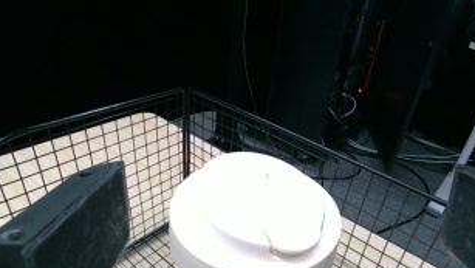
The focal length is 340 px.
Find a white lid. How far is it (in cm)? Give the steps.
Pixel: (256, 217)
Opposite edges: (170, 228), (339, 228)
Apparent span = 339 − 170 = 169 px
True span ≈ 7.8 cm
Distance = focal length × true span ÷ apparent span = 340 × 7.8 ÷ 169 = 15.7 cm
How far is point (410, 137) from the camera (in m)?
2.127
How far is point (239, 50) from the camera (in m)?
1.512
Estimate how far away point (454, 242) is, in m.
0.088
